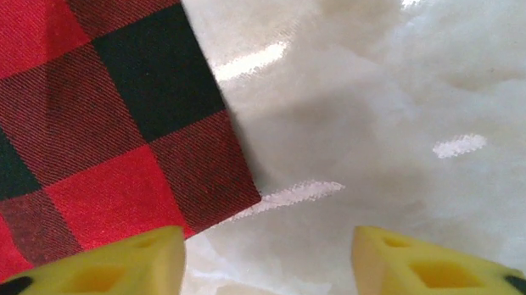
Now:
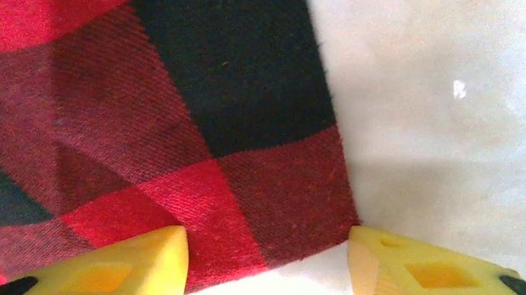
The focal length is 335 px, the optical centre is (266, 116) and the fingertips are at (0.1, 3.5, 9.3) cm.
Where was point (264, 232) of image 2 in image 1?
[187, 199]
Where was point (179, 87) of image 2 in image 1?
[121, 94]
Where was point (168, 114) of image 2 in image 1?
[115, 111]
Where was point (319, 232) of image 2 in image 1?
[225, 198]
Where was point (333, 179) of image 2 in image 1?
[228, 149]
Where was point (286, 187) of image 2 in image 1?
[197, 160]
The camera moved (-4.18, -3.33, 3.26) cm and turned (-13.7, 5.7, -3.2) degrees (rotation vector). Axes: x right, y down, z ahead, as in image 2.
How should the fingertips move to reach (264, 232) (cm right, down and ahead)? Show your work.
Match in image 1: (187, 199)
Lens distortion: small
With the camera's turn undone = (187, 199) rotated by (13.7, -5.7, 3.2) degrees = (151, 113)
Shift in y = 113 − 232 = -119 px
Pixels from centre = 113 − 116 = -3 px
Depth = (focal length × move down − pixels from centre × move ahead) ÷ shift = (335 × (-3.33) − (-3) × 3.26) ÷ (-119) = (-1115.55 − (-9.78)) ÷ (-119) = -1105.77 ÷ (-119) = 9.3 cm
Right of the camera = (x − centre x) × depth ÷ focal length = (264 − 266) × 9.3 ÷ 335 = -0.1 cm
Down from the camera = (y − centre y) × depth ÷ focal length = (232 − 116) × 9.3 ÷ 335 = 3.2 cm
From the fingertips = (right, down, depth) − fingertips = (-0.1, 3.2, 9.3) − (0.1, 3.5, 9.3) = (-0.2, -0.3, 0.0) cm
Between the fingers? yes
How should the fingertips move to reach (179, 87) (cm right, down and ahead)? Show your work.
Match in image 1: (121, 94)
Lens distortion: small
With the camera's turn undone = (121, 94) rotated by (13.7, -5.7, 3.2) degrees = (75, -3)
Shift in x = 75 − 179 = -104 px
Pixels from centre = 75 − 266 = -191 px
Depth = (focal length × move right − pixels from centre × move ahead) ÷ shift = (335 × (-4.18) − (-191) × 3.26) ÷ (-104) = (-1400.3 − (-622.66)) ÷ (-104) = -777.64 ÷ (-104) = 7.5 cm
Right of the camera = (x − centre x) × depth ÷ focal length = (179 − 266) × 7.5 ÷ 335 = -1.9 cm
Down from the camera = (y − centre y) × depth ÷ focal length = (87 − 116) × 7.5 ÷ 335 = -0.6 cm
From the fingertips = (right, down, depth) − fingertips = (-1.9, -0.6, 7.5) − (0.1, 3.5, 9.3) = (-2.0, -4.1, -1.8) cm
Between the fingers? no
